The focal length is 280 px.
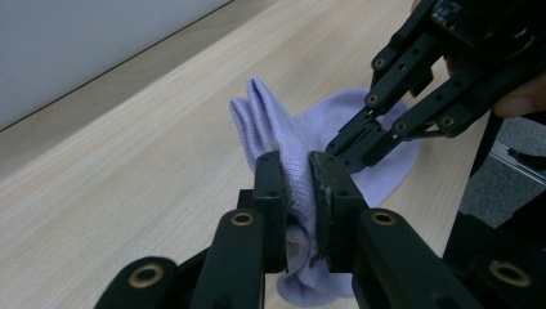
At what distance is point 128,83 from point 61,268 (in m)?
0.130

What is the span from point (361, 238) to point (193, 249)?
0.112 m

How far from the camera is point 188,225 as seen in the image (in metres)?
0.159

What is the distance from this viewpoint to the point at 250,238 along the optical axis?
0.062m

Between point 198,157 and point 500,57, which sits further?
point 198,157

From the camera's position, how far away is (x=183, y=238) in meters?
0.154

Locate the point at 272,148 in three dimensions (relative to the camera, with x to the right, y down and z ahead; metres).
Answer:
(0.000, -0.002, 0.108)

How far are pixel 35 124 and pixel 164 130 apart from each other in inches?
3.08

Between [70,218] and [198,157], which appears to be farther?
[198,157]

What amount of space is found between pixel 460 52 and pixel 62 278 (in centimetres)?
23.0

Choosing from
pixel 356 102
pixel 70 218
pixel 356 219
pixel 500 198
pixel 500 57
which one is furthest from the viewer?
pixel 500 198

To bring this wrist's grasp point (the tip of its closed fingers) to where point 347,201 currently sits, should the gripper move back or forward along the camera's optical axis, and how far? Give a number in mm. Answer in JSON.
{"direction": "back", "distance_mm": 40}

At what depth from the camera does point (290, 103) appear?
8.79 inches

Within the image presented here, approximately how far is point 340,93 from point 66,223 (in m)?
0.202

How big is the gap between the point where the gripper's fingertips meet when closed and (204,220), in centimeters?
7.6

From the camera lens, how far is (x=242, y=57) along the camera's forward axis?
9.56 inches

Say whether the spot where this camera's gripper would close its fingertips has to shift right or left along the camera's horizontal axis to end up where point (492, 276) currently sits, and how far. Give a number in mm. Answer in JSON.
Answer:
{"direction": "right", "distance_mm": 32}

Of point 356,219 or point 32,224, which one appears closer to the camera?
point 356,219

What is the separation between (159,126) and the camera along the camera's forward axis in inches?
7.50

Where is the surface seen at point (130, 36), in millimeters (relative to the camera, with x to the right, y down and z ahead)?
(-103, -86, 202)

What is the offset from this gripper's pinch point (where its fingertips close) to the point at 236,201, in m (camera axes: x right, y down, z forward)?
(-0.032, 0.021, 0.058)

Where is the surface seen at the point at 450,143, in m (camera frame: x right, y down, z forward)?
(0.146, -0.009, 0.229)

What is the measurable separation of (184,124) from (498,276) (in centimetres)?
18.3

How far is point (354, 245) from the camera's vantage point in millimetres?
73

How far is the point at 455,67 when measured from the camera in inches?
6.11

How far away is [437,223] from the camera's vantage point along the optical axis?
186 mm

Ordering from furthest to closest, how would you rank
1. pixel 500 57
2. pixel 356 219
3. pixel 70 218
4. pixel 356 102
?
1. pixel 356 102
2. pixel 70 218
3. pixel 500 57
4. pixel 356 219
